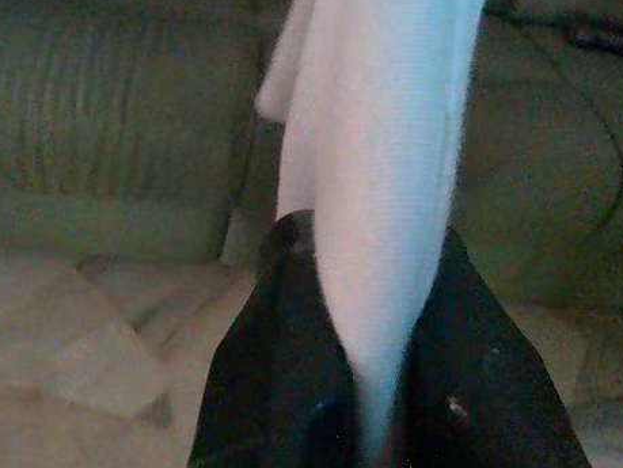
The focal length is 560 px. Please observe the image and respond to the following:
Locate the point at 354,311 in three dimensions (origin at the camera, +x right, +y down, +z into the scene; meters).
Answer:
(0.005, 0.008, 0.060)

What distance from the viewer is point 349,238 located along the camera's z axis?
0.060 m

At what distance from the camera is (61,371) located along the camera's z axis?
80.7cm

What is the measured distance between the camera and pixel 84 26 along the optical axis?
615 millimetres

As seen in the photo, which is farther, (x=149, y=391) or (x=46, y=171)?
(x=149, y=391)

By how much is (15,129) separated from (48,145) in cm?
3.5

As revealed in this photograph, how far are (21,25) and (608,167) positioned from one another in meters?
0.792

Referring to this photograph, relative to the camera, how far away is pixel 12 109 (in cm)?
56.8

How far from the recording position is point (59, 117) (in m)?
0.581

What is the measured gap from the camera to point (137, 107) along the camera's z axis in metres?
0.598

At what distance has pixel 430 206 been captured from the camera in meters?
0.061

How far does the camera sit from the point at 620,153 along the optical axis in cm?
80.7

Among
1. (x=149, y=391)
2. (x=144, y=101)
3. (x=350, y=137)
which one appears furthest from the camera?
(x=149, y=391)

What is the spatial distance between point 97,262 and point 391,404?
36.15 inches

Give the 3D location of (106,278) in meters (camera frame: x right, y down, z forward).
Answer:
(-0.334, 0.073, 0.895)

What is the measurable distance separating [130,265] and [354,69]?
2.982ft

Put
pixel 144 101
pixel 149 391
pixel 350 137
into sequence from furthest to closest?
pixel 149 391 > pixel 144 101 > pixel 350 137

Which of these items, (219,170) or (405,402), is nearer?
(405,402)

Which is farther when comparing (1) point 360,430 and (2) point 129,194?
(2) point 129,194

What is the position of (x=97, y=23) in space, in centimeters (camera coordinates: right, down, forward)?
(-25.0, -24.5, 62.6)

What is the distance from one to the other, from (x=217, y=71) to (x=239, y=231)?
258 millimetres

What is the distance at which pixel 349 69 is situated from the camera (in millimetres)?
62
